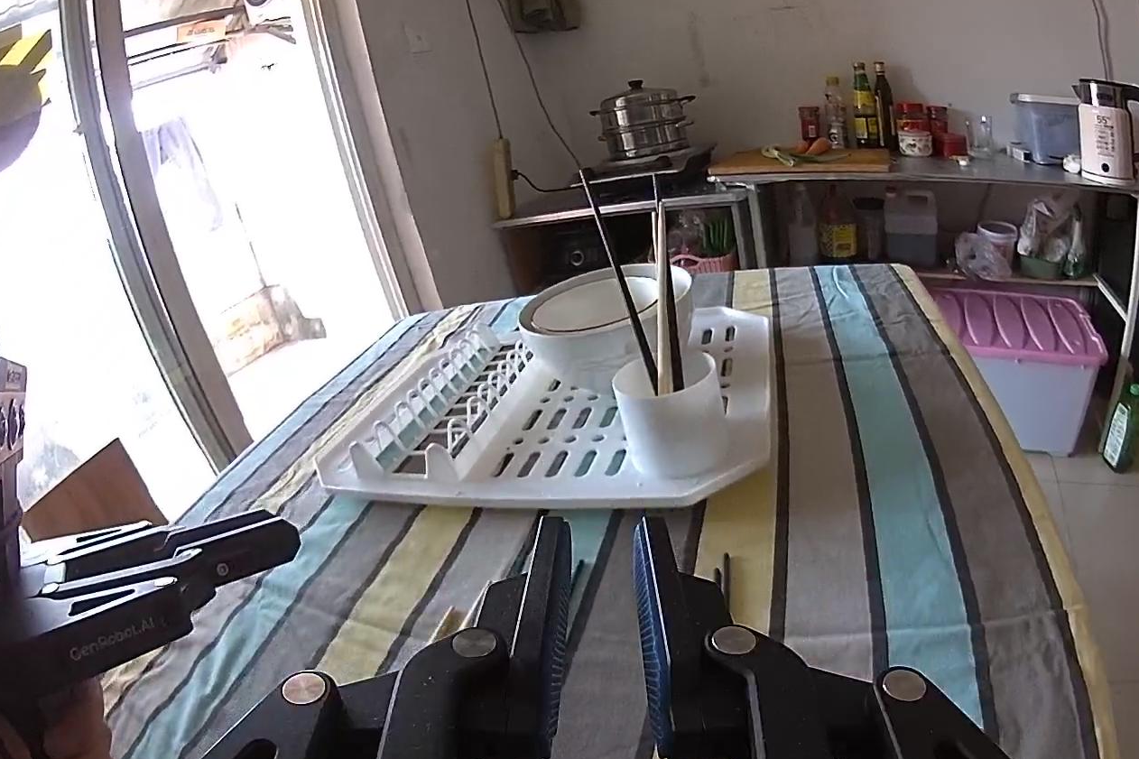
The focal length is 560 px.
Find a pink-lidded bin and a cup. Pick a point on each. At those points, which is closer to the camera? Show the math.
Pink-lidded bin: at (1026, 332), depth ≈ 106.9 cm
Cup: at (674, 421), depth ≈ 33.0 cm
Depths: 33.0 < 106.9
Answer: cup
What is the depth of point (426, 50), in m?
1.236
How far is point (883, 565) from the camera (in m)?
0.260
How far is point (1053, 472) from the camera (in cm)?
104.8
